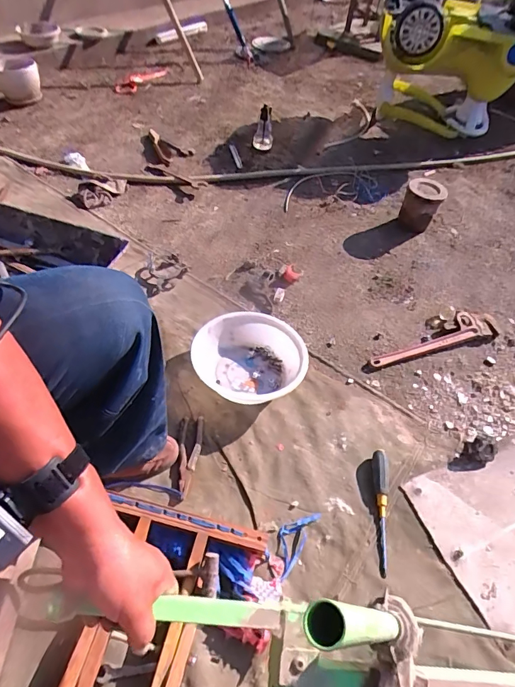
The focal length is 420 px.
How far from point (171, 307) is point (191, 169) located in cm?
86.4

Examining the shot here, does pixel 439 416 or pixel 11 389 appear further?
pixel 439 416

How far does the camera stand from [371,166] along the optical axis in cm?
175.2

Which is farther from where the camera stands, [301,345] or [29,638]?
[301,345]

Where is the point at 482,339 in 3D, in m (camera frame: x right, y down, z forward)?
(0.595, -0.011, 1.108)

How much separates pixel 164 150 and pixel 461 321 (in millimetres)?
1368

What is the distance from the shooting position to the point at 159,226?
143.1cm

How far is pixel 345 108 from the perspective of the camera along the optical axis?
7.430 ft

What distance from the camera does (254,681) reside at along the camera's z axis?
0.628 m

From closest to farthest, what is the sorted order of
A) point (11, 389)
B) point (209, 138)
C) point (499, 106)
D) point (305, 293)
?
point (11, 389) < point (305, 293) < point (499, 106) < point (209, 138)

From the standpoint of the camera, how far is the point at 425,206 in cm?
134.7

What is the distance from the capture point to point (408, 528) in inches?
31.21

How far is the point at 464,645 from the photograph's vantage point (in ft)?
2.209

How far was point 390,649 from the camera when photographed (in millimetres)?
393

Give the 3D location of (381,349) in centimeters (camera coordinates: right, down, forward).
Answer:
(32.7, 1.6, 110.4)

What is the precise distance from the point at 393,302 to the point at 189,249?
65.8cm

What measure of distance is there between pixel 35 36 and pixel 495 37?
2147mm

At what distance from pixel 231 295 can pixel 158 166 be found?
81.5 centimetres

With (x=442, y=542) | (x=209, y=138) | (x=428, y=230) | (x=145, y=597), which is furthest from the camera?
(x=209, y=138)

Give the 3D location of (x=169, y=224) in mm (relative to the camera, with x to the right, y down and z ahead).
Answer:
(-302, -410, 1440)

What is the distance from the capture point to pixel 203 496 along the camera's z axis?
2.634 ft

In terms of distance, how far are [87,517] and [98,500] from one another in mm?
17

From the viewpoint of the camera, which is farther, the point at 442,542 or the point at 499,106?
the point at 499,106
